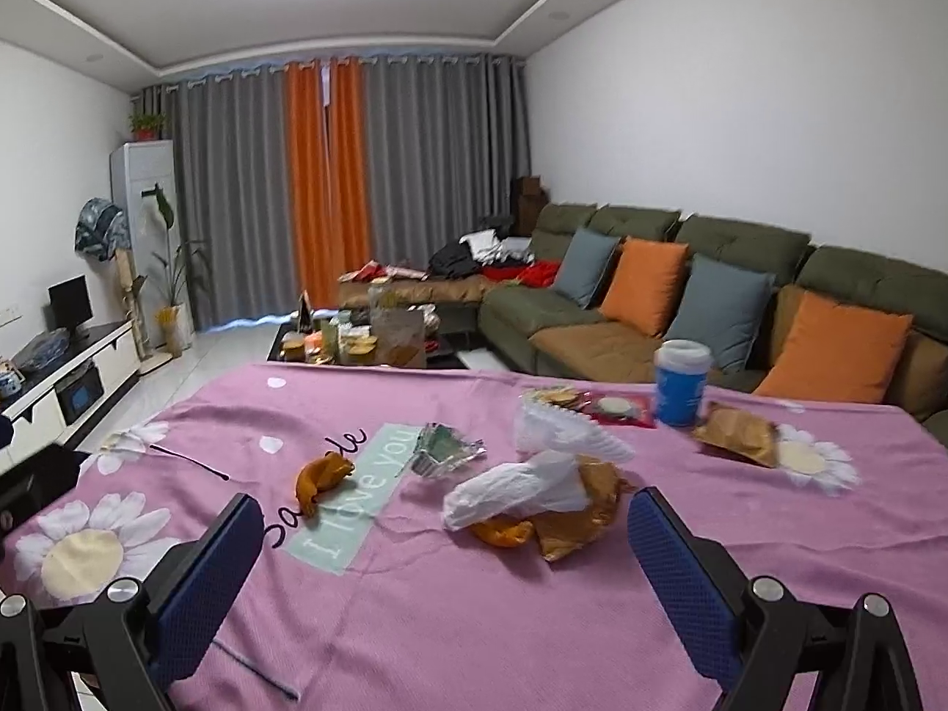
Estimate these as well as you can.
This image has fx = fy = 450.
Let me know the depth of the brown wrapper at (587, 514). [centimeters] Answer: 26.4 cm
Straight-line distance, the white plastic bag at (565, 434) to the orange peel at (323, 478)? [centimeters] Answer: 18.0 cm
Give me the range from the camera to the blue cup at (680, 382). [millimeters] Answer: 381 mm
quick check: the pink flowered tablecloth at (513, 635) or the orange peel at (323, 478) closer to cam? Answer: the pink flowered tablecloth
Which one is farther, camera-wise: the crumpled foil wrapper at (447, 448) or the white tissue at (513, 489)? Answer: the crumpled foil wrapper
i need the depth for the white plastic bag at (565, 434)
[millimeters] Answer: 272 mm
